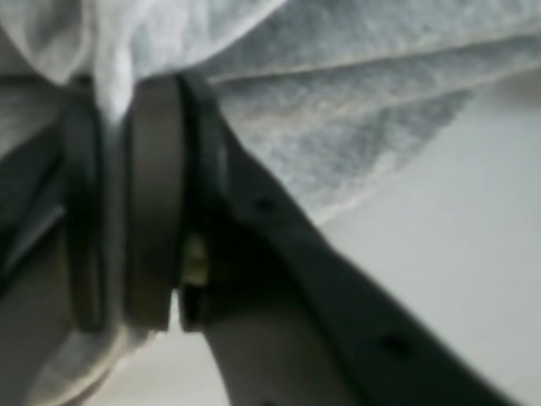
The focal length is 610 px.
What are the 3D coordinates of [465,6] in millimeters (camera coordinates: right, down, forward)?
(35, -37, 120)

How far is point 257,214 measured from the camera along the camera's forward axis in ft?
0.281

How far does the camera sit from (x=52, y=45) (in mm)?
106

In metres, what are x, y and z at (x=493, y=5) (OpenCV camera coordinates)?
(0.040, -0.037, 0.120)

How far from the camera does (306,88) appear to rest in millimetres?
127

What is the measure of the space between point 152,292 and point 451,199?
8.6cm

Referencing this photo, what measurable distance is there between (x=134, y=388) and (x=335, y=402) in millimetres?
136

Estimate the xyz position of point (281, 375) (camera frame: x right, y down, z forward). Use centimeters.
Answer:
(0.1, 2.1, 7.9)

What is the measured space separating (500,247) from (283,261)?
0.323 ft

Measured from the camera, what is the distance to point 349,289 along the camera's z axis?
0.245ft

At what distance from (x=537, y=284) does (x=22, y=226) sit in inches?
5.05

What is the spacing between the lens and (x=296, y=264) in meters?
0.077

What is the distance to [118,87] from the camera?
0.323 feet

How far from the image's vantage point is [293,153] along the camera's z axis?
0.135 meters

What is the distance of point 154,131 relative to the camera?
94mm

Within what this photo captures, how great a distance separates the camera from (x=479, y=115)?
14.9 cm
